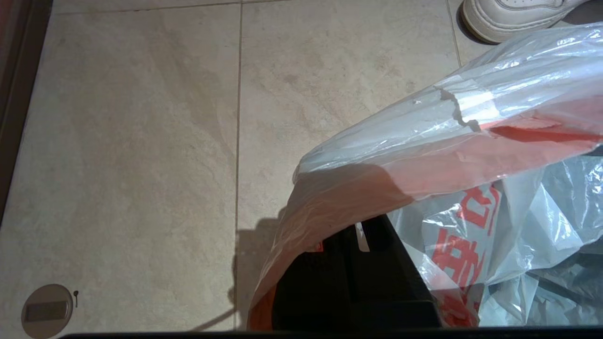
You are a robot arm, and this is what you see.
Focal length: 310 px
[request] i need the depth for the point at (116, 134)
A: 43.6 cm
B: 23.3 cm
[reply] A
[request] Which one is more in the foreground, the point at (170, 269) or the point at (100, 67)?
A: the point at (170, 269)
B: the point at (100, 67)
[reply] A
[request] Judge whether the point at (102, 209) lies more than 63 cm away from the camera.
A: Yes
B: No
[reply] B
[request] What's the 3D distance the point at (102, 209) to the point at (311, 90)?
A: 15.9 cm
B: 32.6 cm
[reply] B
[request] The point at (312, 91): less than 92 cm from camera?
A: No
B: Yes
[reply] B
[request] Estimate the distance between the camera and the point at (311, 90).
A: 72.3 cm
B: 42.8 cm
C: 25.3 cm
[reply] B
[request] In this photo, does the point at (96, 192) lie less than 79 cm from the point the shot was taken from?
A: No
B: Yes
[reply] B
